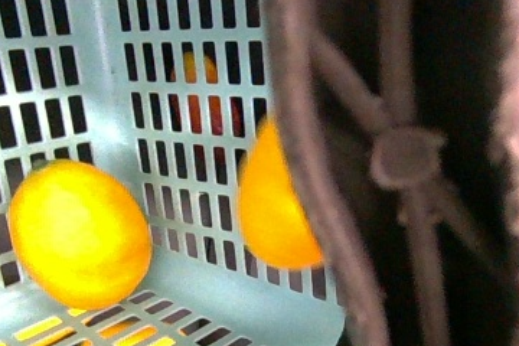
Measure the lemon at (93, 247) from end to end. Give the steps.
Real size ≈ 8.0 cm
Endpoints: (25, 179), (135, 289)
Size in the image = √((135 - 25)² + (289 - 179)²) = 156 px
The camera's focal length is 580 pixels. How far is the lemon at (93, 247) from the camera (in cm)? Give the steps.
Depth = focal length · real size / size in the image = 580 · 8.0 / 156 = 29.7 cm
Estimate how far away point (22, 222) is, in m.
0.285
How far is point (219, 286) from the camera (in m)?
0.317
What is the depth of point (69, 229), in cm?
28.8
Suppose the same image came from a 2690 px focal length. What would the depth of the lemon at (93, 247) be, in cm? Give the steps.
Depth = focal length · real size / size in the image = 2690 · 8.0 / 156 = 137.9 cm
